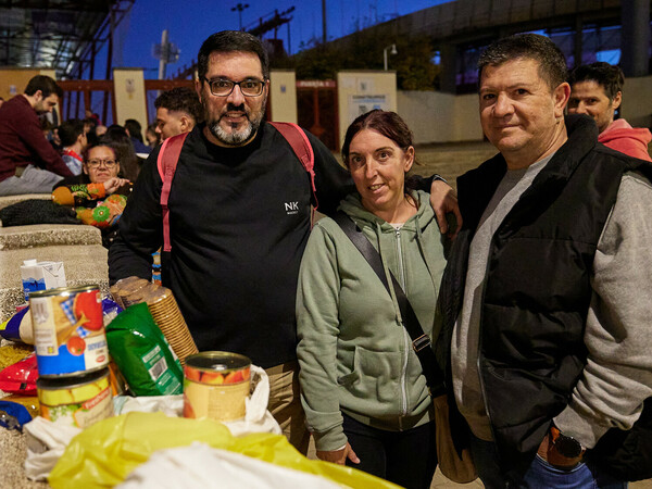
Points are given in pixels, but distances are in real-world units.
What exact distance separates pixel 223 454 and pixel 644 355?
1211 mm

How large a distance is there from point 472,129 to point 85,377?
35457 millimetres

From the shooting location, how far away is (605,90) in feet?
11.6

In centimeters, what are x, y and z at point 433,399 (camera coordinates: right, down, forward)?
(42, 61, 230)

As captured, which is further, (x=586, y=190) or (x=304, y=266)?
(x=304, y=266)

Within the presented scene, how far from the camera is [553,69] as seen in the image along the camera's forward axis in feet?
6.04

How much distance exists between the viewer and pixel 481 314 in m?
1.87

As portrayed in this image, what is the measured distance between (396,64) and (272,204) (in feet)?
104

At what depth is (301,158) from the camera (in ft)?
8.26

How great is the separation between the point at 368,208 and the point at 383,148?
253 mm

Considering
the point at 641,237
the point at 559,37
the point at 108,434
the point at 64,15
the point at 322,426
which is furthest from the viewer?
the point at 559,37

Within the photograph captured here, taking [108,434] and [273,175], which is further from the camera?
[273,175]

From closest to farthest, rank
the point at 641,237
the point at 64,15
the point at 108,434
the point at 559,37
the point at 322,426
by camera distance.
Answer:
the point at 108,434, the point at 641,237, the point at 322,426, the point at 64,15, the point at 559,37

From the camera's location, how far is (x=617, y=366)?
1728 mm

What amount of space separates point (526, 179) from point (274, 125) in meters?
1.14

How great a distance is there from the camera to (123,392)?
1.74m

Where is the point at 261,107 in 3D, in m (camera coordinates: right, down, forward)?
(-0.26, -0.55, 2.32)

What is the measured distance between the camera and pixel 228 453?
48.9 inches

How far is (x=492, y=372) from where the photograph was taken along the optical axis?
1.85m

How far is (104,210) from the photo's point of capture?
4.58 meters

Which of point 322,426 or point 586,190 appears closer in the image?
point 586,190

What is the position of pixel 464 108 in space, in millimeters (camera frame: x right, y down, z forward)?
(8160, -8055, 34478)

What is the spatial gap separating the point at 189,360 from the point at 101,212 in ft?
11.2
